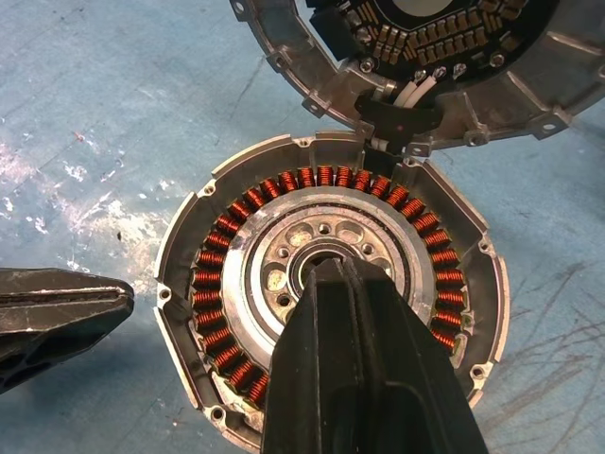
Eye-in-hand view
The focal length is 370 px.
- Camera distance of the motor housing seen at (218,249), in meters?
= 0.115
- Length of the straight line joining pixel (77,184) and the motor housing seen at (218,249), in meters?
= 0.089
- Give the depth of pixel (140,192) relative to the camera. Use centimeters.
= 16.0
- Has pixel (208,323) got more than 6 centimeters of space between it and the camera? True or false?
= true
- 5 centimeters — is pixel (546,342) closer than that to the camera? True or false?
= false
